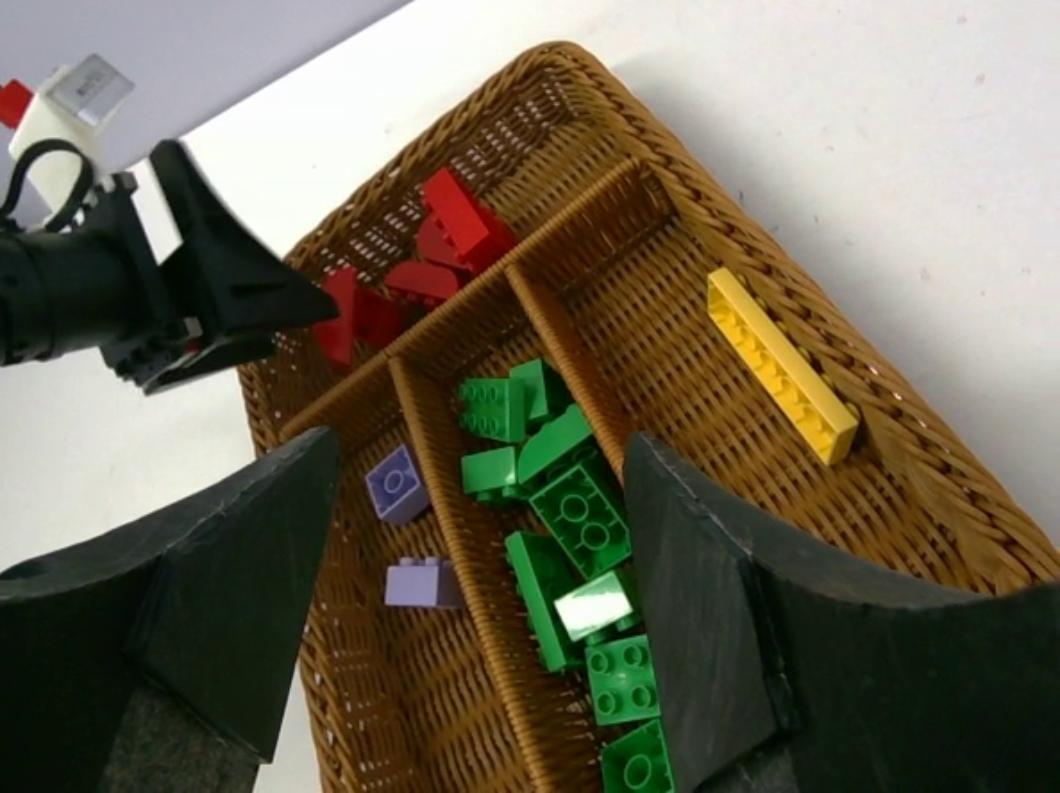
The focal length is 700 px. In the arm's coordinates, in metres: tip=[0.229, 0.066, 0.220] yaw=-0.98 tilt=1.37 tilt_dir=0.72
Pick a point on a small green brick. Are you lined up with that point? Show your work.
Small green brick: at (494, 400)
Going straight down, the gripper lands at: (741, 577)
Error right in the picture ≈ -0.097 m
Error up in the picture ≈ 0.087 m
Picture right, in the arm's axes = (cos(yaw), sin(yaw)) = (cos(-0.98), sin(-0.98)) = (0.557, -0.830)
Picture up, in the arm's axes = (-sin(yaw), cos(yaw)) = (0.830, 0.557)
Move = error right · picture right + error up · picture up = -0.097 · (0.557, -0.830) + 0.087 · (0.830, 0.557) = (0.018, 0.129) m
Target = tip + move = (0.229, 0.066) + (0.018, 0.129) = (0.247, 0.195) m
Distance to move = √(0.018² + 0.129²) = 0.130 m
Lined up (within 0.02 m)? 0.130 ≥ 0.02, so no
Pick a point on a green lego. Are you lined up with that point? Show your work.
Green lego: at (542, 568)
Going straight down, the gripper lands at: (741, 577)
Error right in the picture ≈ -0.082 m
Error up in the picture ≈ 0.007 m
Picture right, in the arm's axes = (cos(yaw), sin(yaw)) = (cos(-0.98), sin(-0.98)) = (0.557, -0.830)
Picture up, in the arm's axes = (-sin(yaw), cos(yaw)) = (0.830, 0.557)
Move = error right · picture right + error up · picture up = -0.082 · (0.557, -0.830) + 0.007 · (0.830, 0.557) = (-0.040, 0.072) m
Target = tip + move = (0.229, 0.066) + (-0.040, 0.072) = (0.189, 0.138) m
Distance to move = √((-0.040)² + 0.072²) = 0.082 m
Lined up (within 0.02 m)? 0.082 ≥ 0.02, so no
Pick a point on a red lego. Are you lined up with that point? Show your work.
Red lego: at (478, 234)
Going straight down, the gripper lands at: (741, 577)
Error right in the picture ≈ -0.094 m
Error up in the picture ≈ 0.172 m
Picture right, in the arm's axes = (cos(yaw), sin(yaw)) = (cos(-0.98), sin(-0.98)) = (0.557, -0.830)
Picture up, in the arm's axes = (-sin(yaw), cos(yaw)) = (0.830, 0.557)
Move = error right · picture right + error up · picture up = -0.094 · (0.557, -0.830) + 0.172 · (0.830, 0.557) = (0.090, 0.174) m
Target = tip + move = (0.229, 0.066) + (0.090, 0.174) = (0.319, 0.240) m
Distance to move = √(0.090² + 0.174²) = 0.196 m
Lined up (within 0.02 m)? 0.196 ≥ 0.02, so no
